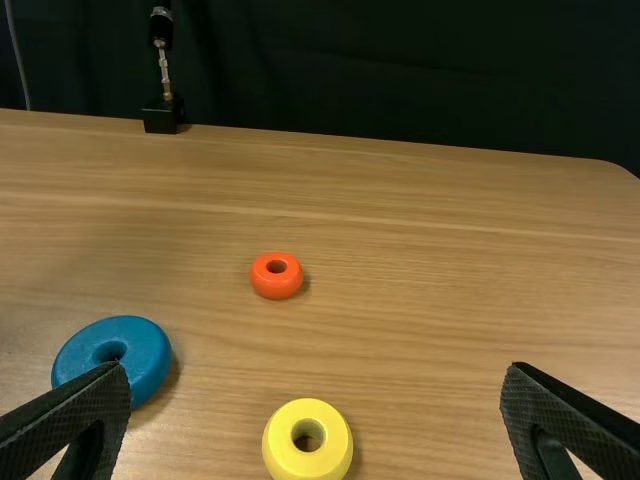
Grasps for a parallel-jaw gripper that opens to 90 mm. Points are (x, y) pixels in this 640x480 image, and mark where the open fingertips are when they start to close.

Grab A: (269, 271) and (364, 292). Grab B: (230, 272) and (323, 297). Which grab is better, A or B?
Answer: B

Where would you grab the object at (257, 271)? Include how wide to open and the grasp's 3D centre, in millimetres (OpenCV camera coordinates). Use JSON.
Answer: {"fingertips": [[237, 281], [314, 282]], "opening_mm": 64, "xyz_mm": [-31, 34, 325]}

